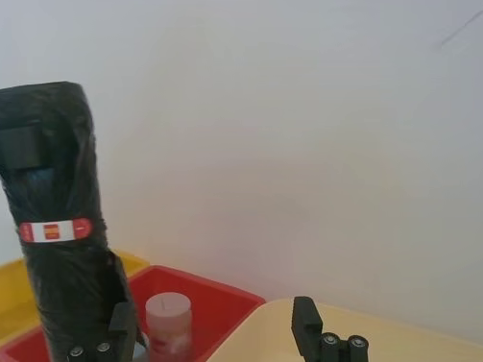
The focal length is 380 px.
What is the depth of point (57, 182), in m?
0.185
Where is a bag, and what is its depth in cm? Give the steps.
Position in the image: (57, 236)
Opposite edges: (20, 238), (101, 216)
Size in pixels = √((101 − 20)² + (238 − 216)²) = 84 px
Real size ≈ 4.3 cm
Depth = focal length × real size ÷ size in pixels = 380 × 4.3 ÷ 84 = 19.5 cm
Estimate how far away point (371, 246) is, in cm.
43.7
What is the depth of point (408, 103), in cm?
37.9
